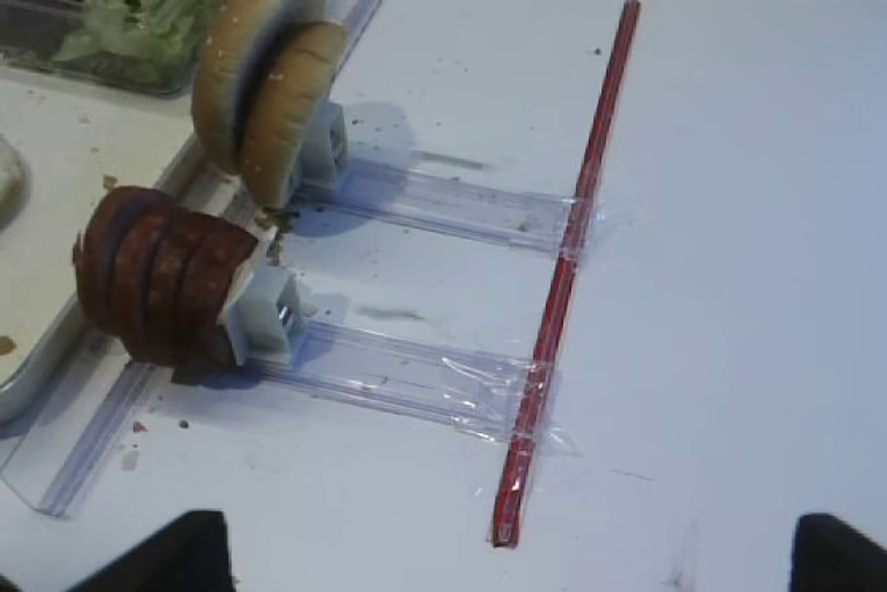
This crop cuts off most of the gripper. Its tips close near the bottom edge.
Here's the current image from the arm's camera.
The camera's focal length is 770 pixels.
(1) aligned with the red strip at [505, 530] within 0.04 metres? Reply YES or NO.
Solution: NO
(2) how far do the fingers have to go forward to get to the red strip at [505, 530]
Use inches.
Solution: 6.2 inches
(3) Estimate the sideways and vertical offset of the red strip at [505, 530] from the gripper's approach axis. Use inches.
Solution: 0.1 inches to the left, 3.9 inches down
